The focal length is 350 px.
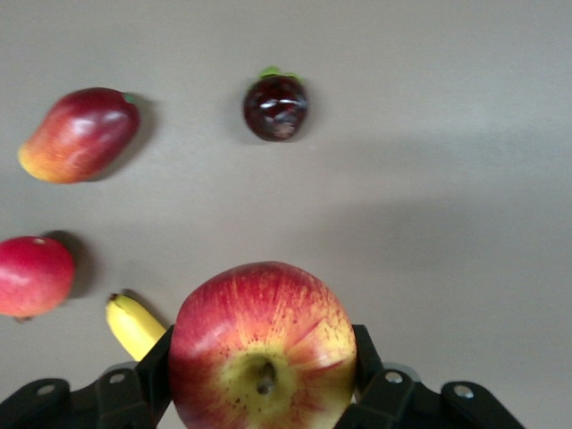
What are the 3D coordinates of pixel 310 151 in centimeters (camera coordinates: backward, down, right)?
(-35.6, -6.9, 2.2)

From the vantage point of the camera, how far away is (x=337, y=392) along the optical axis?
115mm

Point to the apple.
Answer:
(261, 343)

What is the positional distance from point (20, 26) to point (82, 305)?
0.292 meters

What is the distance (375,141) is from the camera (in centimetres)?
35.3

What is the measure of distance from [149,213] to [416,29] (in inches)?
12.91

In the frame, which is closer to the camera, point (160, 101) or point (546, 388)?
point (160, 101)

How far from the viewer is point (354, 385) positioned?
12.4cm

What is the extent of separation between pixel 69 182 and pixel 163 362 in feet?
0.906

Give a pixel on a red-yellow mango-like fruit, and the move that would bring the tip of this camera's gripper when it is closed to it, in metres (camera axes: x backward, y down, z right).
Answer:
(79, 134), offset (-0.137, -0.136, -0.173)

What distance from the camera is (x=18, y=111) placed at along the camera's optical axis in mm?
351

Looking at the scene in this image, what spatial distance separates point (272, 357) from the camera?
114mm

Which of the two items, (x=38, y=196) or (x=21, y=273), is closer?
(x=21, y=273)

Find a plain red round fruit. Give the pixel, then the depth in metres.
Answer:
(31,276), 0.317 metres

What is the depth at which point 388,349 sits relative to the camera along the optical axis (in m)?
0.396

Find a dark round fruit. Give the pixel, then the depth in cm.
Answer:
(275, 107), 29.9 cm

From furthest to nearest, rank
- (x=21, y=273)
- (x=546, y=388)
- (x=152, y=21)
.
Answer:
(x=546, y=388) > (x=152, y=21) > (x=21, y=273)

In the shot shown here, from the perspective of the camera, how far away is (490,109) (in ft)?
1.135

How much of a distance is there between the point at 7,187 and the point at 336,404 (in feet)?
1.360

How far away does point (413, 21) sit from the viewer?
1.088 feet

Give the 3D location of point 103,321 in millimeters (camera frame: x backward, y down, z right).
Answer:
(-393, 118, -212)
